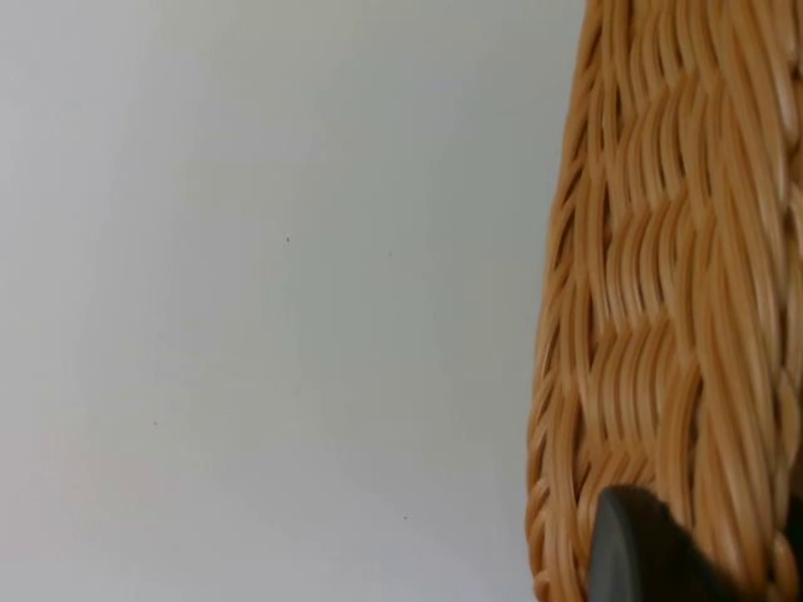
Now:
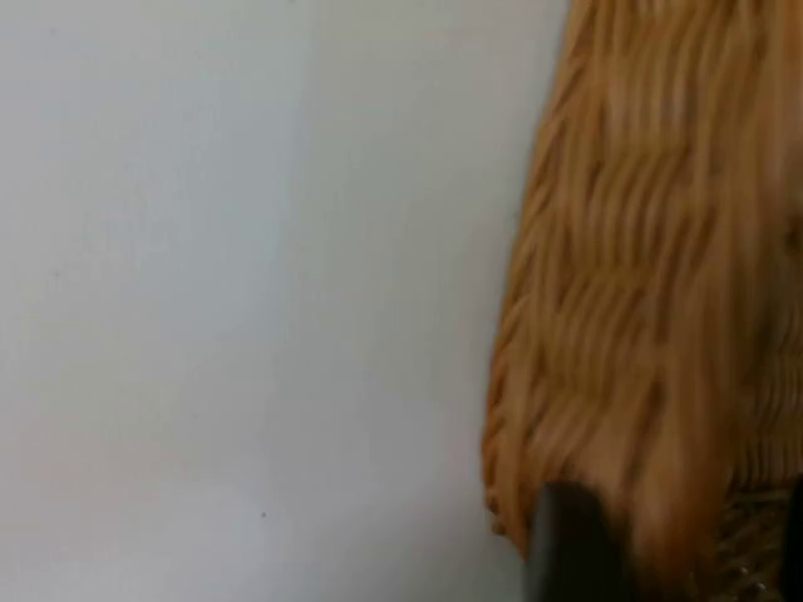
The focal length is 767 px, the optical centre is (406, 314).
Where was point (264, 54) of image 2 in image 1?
[387, 281]
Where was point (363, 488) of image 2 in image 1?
[462, 506]
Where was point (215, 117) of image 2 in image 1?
[366, 313]
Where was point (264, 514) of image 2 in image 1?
[405, 517]
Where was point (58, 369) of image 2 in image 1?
[302, 437]
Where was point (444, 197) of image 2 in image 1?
[492, 339]
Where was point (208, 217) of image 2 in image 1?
[366, 361]
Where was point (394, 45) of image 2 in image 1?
[454, 265]
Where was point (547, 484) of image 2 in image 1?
on the gripper
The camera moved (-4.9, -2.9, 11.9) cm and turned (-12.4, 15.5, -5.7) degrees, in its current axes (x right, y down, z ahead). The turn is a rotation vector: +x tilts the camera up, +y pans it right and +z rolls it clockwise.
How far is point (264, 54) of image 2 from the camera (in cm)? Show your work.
Match in image 1: (387, 281)
Lens distortion: small
Without the rotation = (387, 281) rotated by (12.4, -15.5, 5.7) degrees = (180, 91)
Shift in x = 180 - 264 = -84 px
Pixels from centre = 180 - 406 = -226 px
Depth = (focal length * move right - pixels from centre * move ahead) / shift = (767 * (-4.9) - (-226) * 11.9) / (-84) = (-3758.3 - (-2689.4)) / (-84) = -1068.9 / (-84) = 12.7 cm
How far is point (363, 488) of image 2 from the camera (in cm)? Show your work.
Match in image 1: (462, 506)
Lens distortion: small
Without the rotation = (462, 506) rotated by (12.4, -15.5, 5.7) degrees = (242, 332)
Shift in y = 332 - 488 = -156 px
Pixels from centre = 332 - 314 = 18 px
Depth = (focal length * move down - pixels from centre * move ahead) / shift = (767 * (-2.9) - 18 * 11.9) / (-156) = (-2224.3 - 214.2) / (-156) = -2438.5 / (-156) = 15.6 cm
